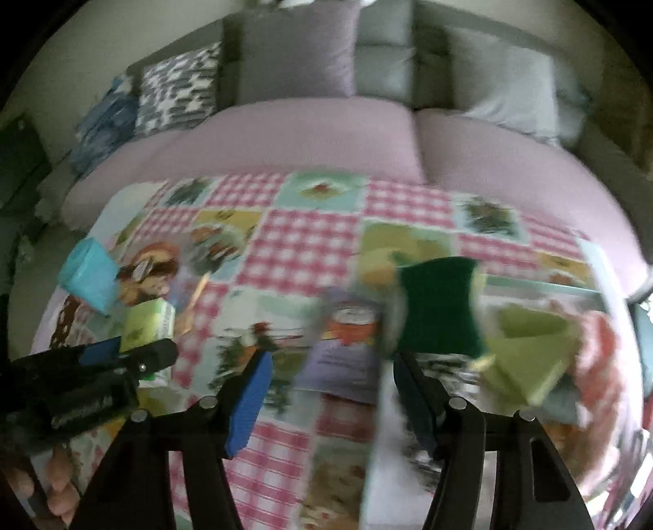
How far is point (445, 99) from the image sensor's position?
587mm

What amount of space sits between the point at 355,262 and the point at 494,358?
16.6 centimetres

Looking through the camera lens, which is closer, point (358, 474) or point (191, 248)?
point (358, 474)

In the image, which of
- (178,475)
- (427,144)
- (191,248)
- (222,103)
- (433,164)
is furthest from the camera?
(222,103)

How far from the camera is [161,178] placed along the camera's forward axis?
432 mm

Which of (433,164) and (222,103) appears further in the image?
(222,103)

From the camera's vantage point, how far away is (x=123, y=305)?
18.4cm

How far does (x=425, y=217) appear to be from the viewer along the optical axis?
11.49 inches

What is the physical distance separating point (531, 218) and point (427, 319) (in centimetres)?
29.3

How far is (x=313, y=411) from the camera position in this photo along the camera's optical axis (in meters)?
0.184

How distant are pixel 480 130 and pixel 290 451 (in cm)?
75.4

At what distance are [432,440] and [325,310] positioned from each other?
0.577 ft

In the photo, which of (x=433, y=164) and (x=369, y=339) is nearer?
(x=369, y=339)

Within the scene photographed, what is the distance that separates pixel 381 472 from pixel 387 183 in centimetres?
34.2

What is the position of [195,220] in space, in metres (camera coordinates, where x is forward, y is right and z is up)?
(0.322, -0.200, 0.099)

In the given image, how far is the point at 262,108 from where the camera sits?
59.1cm

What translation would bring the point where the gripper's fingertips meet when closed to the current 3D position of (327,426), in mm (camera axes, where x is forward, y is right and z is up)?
(47, -4, -73)

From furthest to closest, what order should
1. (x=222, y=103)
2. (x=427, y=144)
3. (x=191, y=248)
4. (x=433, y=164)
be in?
(x=222, y=103) > (x=427, y=144) > (x=433, y=164) > (x=191, y=248)

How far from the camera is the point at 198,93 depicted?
24.75 inches

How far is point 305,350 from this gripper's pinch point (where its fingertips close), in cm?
8.9

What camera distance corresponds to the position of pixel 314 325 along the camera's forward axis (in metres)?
0.226

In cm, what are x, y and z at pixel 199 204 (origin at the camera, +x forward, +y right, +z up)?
(34.2, -20.7, 13.1)

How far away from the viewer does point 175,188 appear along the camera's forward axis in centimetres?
38.1

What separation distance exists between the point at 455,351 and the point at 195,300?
0.828 feet

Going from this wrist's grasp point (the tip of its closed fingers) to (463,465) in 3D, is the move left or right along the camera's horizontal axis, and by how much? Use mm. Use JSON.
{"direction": "right", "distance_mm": 33}

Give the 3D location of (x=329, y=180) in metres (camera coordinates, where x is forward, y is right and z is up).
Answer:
(0.341, -0.001, 0.155)

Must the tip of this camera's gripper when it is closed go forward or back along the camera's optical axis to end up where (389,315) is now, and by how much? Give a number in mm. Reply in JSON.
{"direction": "forward", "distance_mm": 67}
